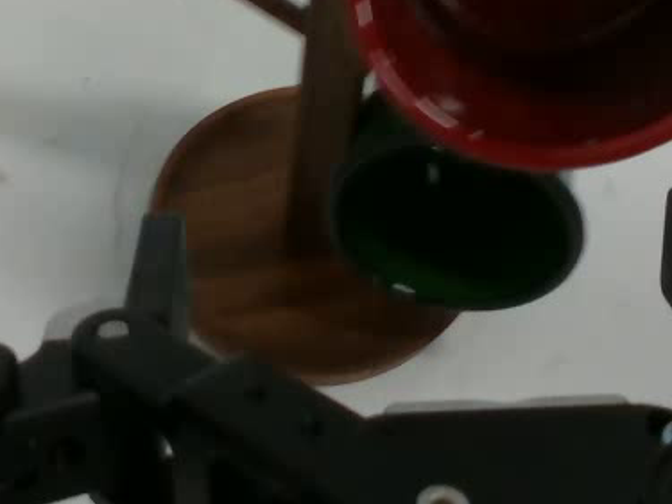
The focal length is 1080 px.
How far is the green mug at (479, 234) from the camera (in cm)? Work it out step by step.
True size ≈ 8.5 cm
Opposite edges: (344, 173), (567, 274)
Apparent size = √((567 − 344)² + (274 − 173)²) = 245 px
Distance from the camera = focal length × true size / apparent size = 1080 × 8.5 / 245 = 37.5 cm
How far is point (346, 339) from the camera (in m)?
0.437
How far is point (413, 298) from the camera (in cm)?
40.7
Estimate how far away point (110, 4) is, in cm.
56.4
